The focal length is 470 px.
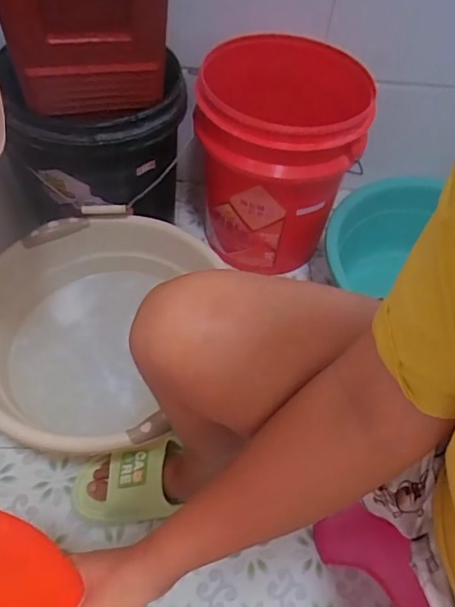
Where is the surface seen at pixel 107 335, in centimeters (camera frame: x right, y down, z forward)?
(-22.0, 5.7, 87.0)

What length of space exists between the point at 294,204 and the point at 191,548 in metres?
0.620

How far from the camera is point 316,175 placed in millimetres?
788

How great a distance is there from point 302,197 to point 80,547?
672mm

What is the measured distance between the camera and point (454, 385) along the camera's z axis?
279mm

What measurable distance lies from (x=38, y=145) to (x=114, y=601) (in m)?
0.648

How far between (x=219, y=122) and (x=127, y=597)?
0.650m

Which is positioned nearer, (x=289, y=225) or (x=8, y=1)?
(x=8, y=1)

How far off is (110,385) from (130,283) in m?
0.211

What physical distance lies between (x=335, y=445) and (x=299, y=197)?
582 mm

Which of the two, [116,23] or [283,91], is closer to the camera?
[116,23]

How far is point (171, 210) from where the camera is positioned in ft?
3.023

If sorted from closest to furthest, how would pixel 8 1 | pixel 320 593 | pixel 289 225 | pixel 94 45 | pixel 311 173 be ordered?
pixel 8 1, pixel 94 45, pixel 320 593, pixel 311 173, pixel 289 225

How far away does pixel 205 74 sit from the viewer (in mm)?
779

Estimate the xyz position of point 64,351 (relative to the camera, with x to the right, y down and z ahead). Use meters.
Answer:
(-0.283, 0.082, 0.828)

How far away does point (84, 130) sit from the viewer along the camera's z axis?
2.347 feet

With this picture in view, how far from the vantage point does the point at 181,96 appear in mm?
766

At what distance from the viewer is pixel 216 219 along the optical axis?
953mm

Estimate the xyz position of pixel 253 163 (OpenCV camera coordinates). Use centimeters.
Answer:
(4.3, -23.4, 77.5)

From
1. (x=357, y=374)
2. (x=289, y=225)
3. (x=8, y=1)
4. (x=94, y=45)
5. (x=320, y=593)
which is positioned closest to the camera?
(x=357, y=374)

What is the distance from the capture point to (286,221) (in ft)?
2.898

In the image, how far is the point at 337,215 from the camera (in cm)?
92.3

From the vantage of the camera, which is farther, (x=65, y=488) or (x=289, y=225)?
(x=289, y=225)
